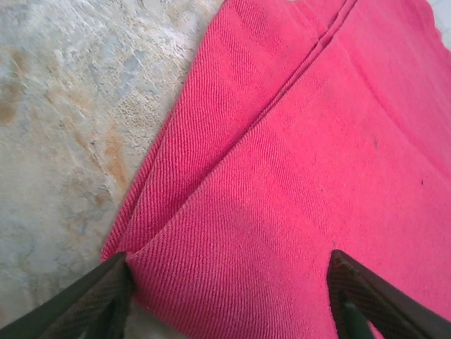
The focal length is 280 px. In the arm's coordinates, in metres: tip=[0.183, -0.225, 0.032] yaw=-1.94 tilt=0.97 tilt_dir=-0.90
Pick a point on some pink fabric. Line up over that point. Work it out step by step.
Pink fabric: at (301, 147)
Spot straight below the gripper: (204, 267)
Error right in the image ≈ 0.074 m
Error up in the image ≈ 0.070 m
Image right, in the arm's axes = (cos(yaw), sin(yaw)) = (cos(-1.94), sin(-1.94)) = (-0.361, -0.933)
Image up, in the arm's axes = (-sin(yaw), cos(yaw)) = (0.933, -0.361)
Move = error right × image right + error up × image up = 0.074 × (-0.361, -0.933) + 0.070 × (0.933, -0.361) = (0.039, -0.094) m
New position = tip + move = (0.183, -0.225) + (0.039, -0.094) = (0.222, -0.319) m
Distance to move = √(0.039² + (-0.094)²) = 0.102 m
Lined up to begin with (within 0.02 m)? 0.102 ≥ 0.02, so no
